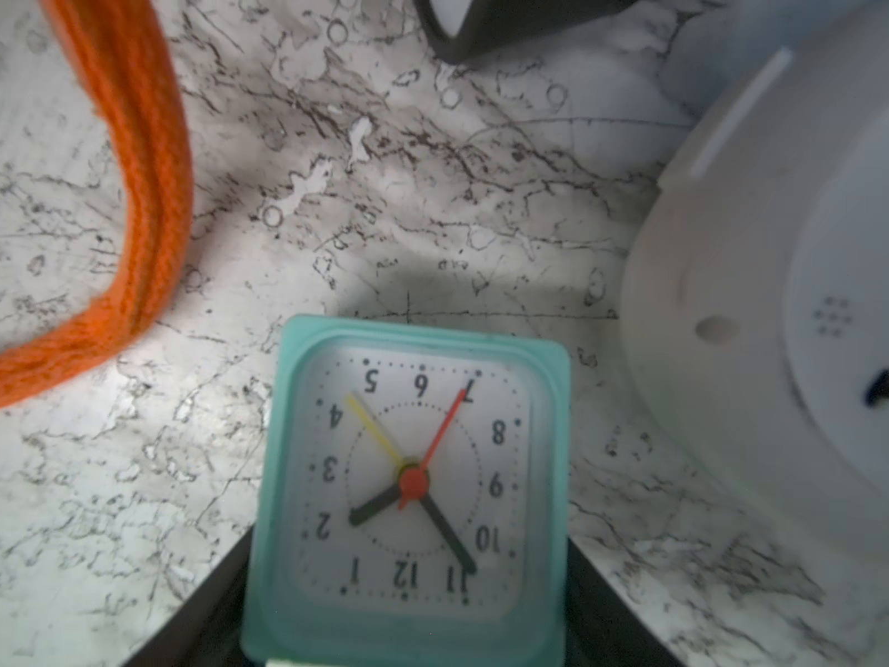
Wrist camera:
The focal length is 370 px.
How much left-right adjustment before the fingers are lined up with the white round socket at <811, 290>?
About 7.0 centimeters to the right, I think.

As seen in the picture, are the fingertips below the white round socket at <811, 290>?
Yes.

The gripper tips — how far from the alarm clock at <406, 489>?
Estimated at 2.7 centimeters.

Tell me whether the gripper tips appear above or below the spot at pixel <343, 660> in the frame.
In the frame, the gripper tips are above the spot at pixel <343, 660>.

